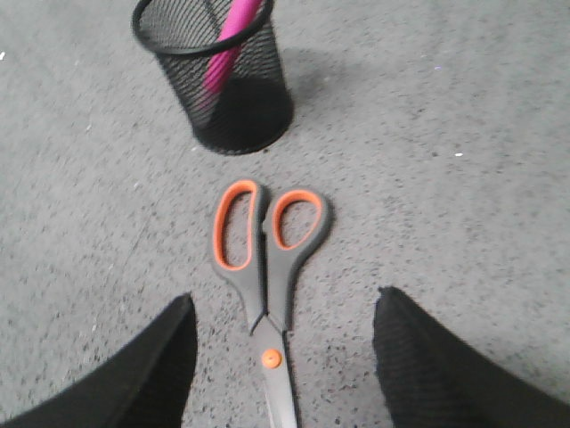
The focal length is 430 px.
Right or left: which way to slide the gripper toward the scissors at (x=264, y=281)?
For the scissors at (x=264, y=281), it's left.
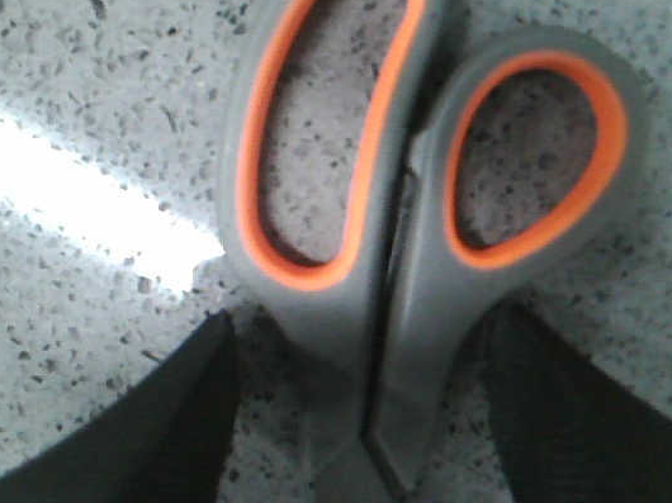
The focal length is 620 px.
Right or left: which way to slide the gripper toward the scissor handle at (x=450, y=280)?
For the scissor handle at (x=450, y=280), it's right.
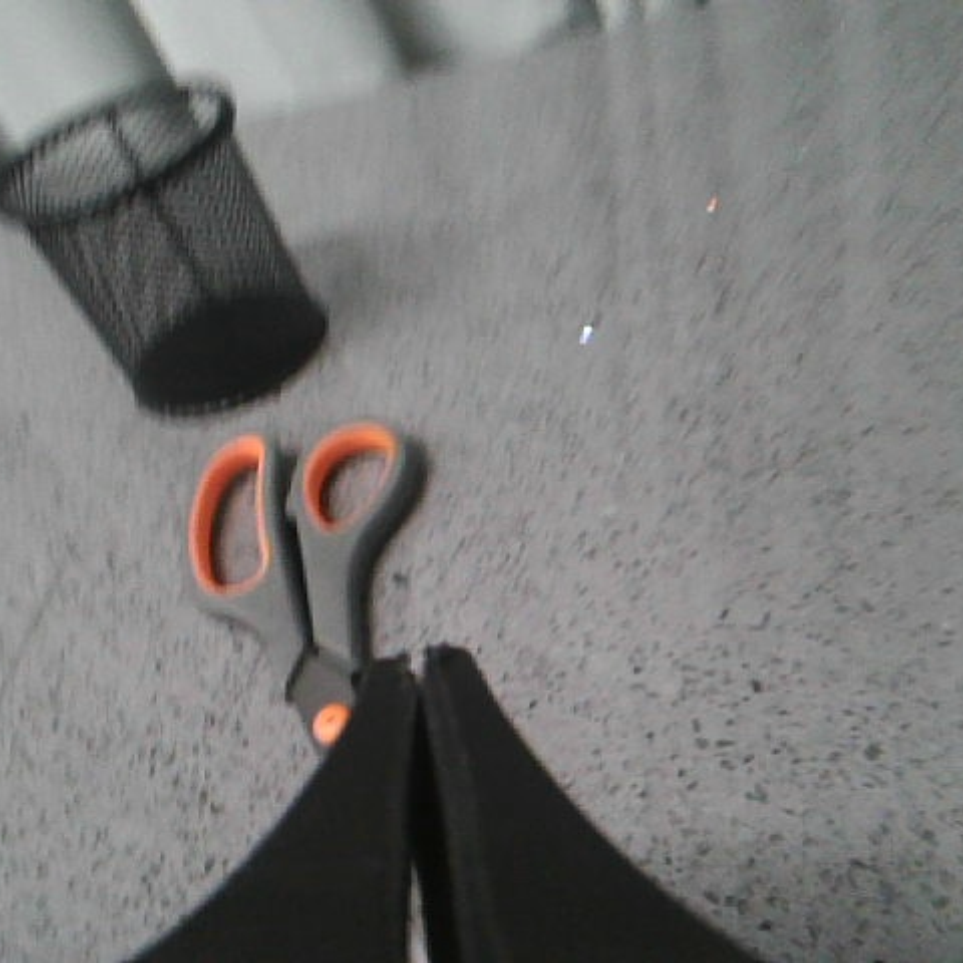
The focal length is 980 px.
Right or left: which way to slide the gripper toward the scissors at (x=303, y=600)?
For the scissors at (x=303, y=600), it's left.
